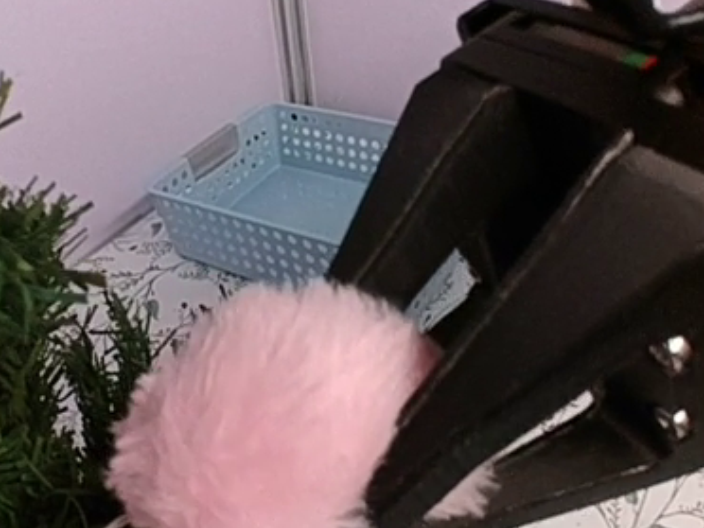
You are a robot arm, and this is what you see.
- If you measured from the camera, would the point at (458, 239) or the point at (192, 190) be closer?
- Looking at the point at (458, 239) and the point at (192, 190), the camera sits closer to the point at (458, 239).
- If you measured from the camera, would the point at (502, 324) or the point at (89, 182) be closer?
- Looking at the point at (502, 324) and the point at (89, 182), the camera sits closer to the point at (502, 324).
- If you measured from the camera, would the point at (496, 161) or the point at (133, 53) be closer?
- Looking at the point at (496, 161) and the point at (133, 53), the camera sits closer to the point at (496, 161).
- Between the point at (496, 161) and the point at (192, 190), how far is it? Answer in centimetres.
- Measured in 3D, the distance from the point at (192, 190) to the point at (496, 161) is 58.7 cm.
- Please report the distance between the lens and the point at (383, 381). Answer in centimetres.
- The point at (383, 381) lies at roughly 8.7 cm from the camera.
